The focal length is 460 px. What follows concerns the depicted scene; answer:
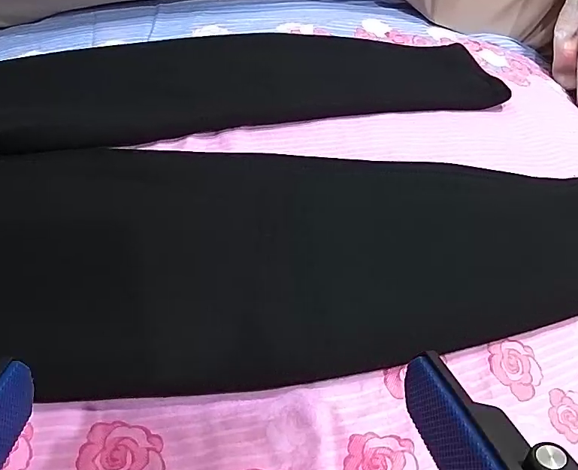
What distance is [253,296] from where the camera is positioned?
22.2 centimetres

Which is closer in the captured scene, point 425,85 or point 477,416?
point 477,416

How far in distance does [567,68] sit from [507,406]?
1.550ft

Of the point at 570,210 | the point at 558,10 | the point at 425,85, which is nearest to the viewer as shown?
the point at 570,210

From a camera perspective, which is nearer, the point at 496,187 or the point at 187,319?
the point at 187,319

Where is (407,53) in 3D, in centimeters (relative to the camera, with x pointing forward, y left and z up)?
(44.8, -12.8, 18.5)

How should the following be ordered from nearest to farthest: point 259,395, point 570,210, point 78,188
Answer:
1. point 259,395
2. point 78,188
3. point 570,210

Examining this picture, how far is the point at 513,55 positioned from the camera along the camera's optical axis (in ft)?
1.687

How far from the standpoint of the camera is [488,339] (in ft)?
0.730

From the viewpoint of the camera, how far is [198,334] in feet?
0.668

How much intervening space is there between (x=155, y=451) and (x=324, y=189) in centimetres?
17.6

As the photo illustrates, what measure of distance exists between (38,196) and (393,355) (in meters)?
0.216

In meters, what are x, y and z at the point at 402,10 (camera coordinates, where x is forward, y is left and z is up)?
(0.546, -0.156, 0.287)

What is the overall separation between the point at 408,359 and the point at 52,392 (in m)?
0.161

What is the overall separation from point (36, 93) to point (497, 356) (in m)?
0.380

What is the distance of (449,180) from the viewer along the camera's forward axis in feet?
0.982

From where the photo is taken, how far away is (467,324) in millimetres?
227

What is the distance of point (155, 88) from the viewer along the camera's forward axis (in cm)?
34.9

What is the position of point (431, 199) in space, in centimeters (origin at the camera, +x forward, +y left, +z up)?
(28.5, -9.1, 2.2)

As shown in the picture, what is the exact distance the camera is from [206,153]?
291 mm

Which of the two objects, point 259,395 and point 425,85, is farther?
point 425,85

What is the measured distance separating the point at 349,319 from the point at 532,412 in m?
0.107

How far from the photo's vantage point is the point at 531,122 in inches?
16.26
